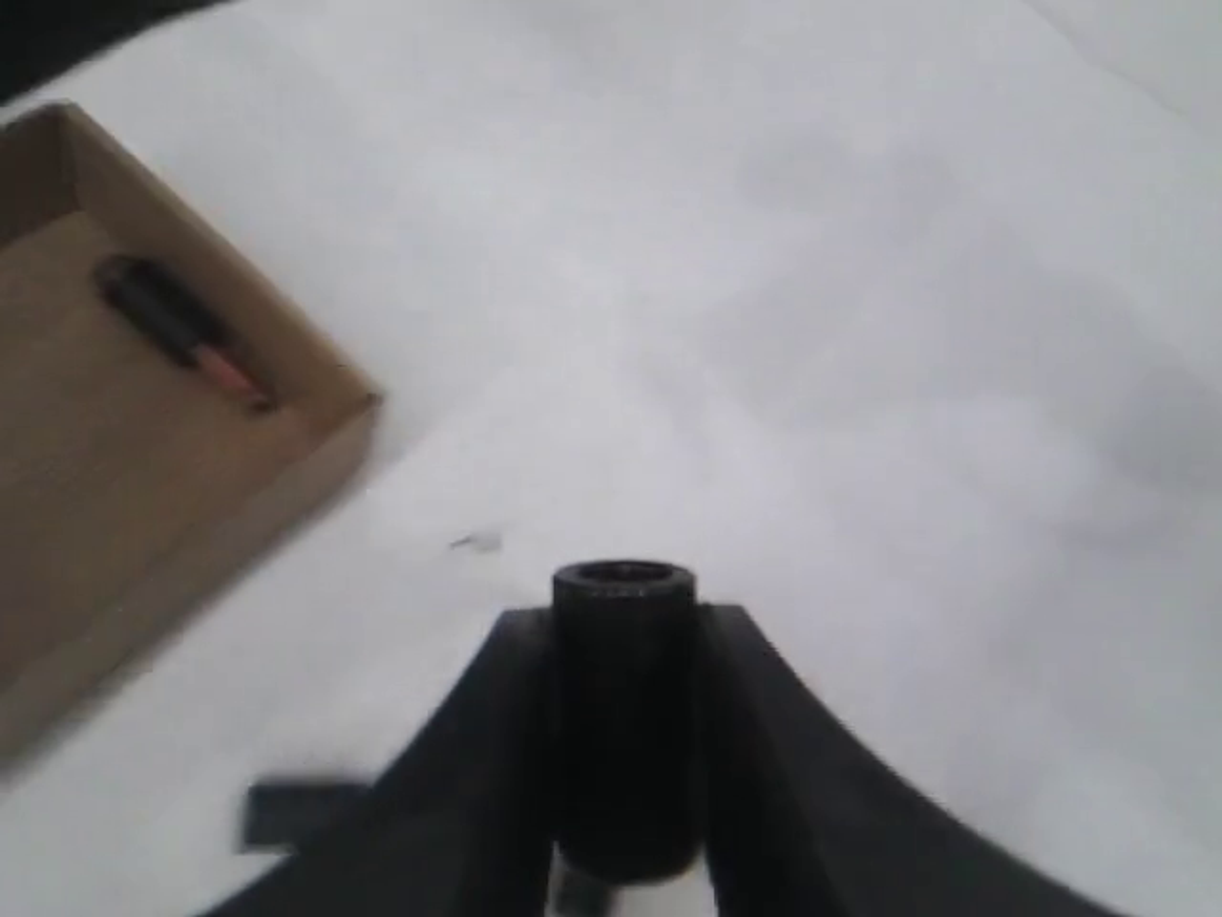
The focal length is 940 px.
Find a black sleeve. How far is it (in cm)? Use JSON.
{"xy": [625, 747], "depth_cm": 10.3}
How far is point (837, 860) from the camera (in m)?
0.066
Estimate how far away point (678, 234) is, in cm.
35.9
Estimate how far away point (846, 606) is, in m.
0.328
